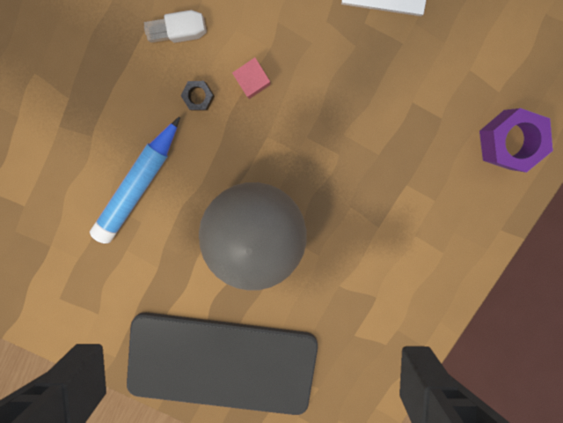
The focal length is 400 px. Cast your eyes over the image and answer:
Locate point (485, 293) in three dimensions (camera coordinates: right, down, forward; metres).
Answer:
(0.161, 0.064, 0.317)

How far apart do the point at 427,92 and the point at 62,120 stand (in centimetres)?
26.5

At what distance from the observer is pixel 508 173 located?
30.0 centimetres

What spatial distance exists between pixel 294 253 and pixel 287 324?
97 mm

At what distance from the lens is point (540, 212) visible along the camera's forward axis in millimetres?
305

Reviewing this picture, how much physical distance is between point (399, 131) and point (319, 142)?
0.059 meters

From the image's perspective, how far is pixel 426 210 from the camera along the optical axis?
305 millimetres

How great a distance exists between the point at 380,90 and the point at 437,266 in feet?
0.464

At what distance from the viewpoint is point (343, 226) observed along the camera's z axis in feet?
1.007

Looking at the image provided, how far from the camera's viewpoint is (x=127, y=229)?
0.307 m

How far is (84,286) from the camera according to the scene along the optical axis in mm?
315

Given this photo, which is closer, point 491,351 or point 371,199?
point 371,199

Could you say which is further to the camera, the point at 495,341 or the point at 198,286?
the point at 495,341

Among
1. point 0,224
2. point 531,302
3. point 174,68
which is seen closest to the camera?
point 174,68

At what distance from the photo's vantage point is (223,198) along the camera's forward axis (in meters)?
0.251

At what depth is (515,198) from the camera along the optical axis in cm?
30.3

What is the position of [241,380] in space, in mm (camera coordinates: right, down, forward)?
(-32, 135, 322)
